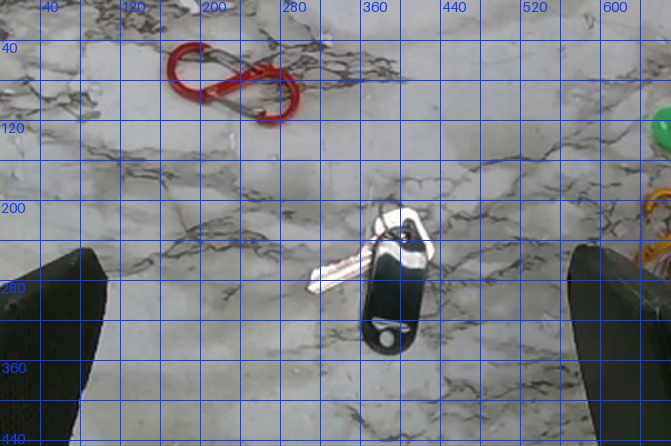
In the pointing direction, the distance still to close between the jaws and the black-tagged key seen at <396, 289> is three inches.
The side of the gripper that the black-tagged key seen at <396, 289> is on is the right.
